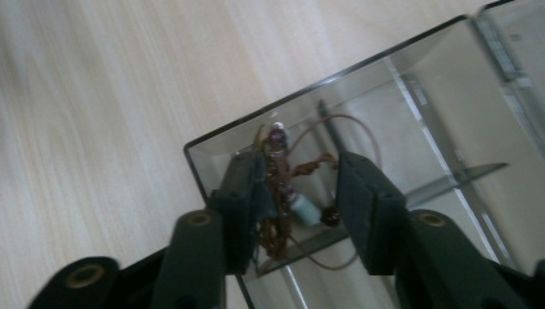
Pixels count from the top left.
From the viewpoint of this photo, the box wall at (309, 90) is 10.6 cm away.
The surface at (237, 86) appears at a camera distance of 15.5 cm.
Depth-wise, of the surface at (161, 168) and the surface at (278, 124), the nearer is the surface at (278, 124).
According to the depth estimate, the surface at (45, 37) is 16.6 cm from the camera.
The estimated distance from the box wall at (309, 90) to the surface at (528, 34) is 13.0 cm.
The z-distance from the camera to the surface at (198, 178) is 10.6 cm.
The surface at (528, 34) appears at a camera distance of 14.4 cm.
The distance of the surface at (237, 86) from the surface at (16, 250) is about 15.7 cm.
